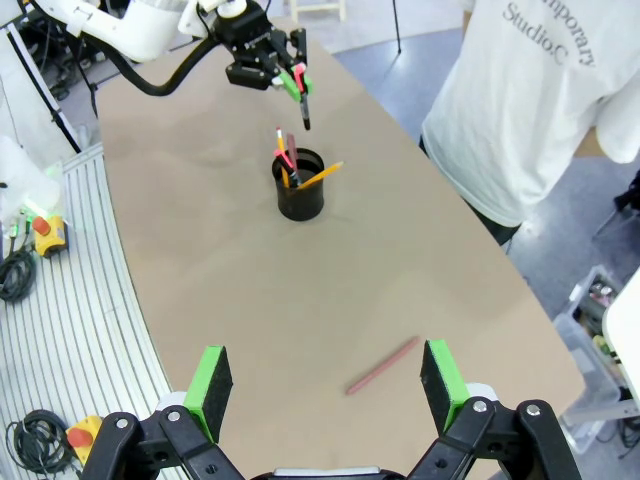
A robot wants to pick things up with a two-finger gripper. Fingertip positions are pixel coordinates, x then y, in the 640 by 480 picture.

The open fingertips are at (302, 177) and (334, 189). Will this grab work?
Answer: Yes

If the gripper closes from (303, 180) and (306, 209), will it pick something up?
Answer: Yes

